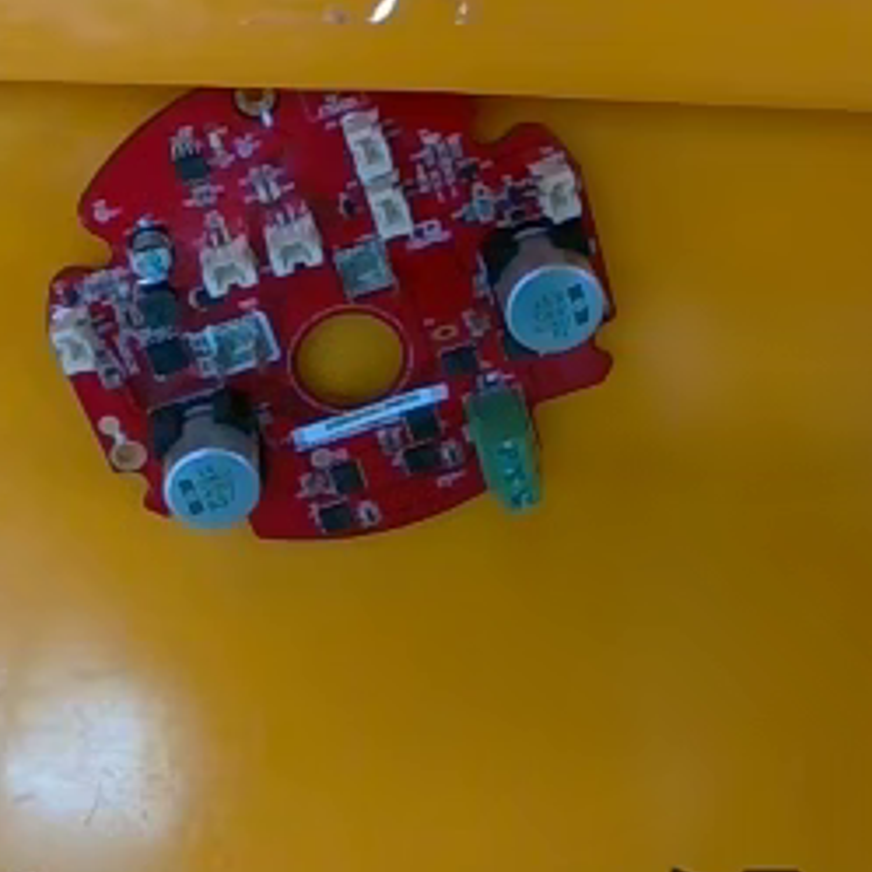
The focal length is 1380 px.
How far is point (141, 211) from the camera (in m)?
0.219
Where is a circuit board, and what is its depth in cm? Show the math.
Position in the image: (222, 239)
Opposite edges: (50, 307), (596, 323)
Span in pixels = √((596 − 50)² + (323 − 307)²) = 546 px
True span ≈ 8.8 cm
Distance = focal length × true span ÷ span in pixels = 1380 × 8.8 ÷ 546 = 22.2 cm
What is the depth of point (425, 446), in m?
0.245
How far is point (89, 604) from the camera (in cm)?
25.5
